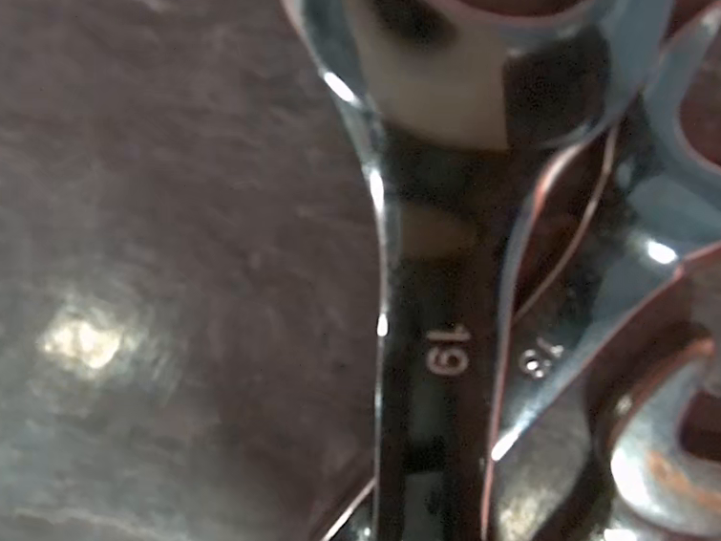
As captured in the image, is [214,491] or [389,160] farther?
[214,491]

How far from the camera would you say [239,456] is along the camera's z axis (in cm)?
9.0

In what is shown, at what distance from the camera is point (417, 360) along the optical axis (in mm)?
73

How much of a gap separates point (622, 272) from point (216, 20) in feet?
0.18

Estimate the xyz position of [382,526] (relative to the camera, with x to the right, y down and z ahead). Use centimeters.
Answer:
(0.3, 2.9, 7.8)

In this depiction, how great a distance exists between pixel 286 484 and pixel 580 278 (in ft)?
0.16

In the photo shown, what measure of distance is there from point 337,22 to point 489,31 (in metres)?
0.01

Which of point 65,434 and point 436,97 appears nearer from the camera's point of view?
point 436,97

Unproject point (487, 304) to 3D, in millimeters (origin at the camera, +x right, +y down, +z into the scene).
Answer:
(15, 4, 72)

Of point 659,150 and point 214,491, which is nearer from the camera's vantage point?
point 659,150

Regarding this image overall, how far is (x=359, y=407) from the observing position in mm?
86

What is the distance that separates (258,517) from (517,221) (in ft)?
0.18

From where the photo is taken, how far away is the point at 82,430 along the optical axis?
0.296 feet

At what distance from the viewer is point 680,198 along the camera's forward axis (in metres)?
0.07

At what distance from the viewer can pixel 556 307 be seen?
0.259 feet

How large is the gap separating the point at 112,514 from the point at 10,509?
0.55 inches

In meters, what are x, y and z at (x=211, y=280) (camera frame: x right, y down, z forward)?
(-0.018, 0.001, 0.082)

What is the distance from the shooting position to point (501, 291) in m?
0.07

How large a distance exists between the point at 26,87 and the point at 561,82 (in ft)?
0.19

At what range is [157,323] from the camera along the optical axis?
84 mm

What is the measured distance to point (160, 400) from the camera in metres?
0.09
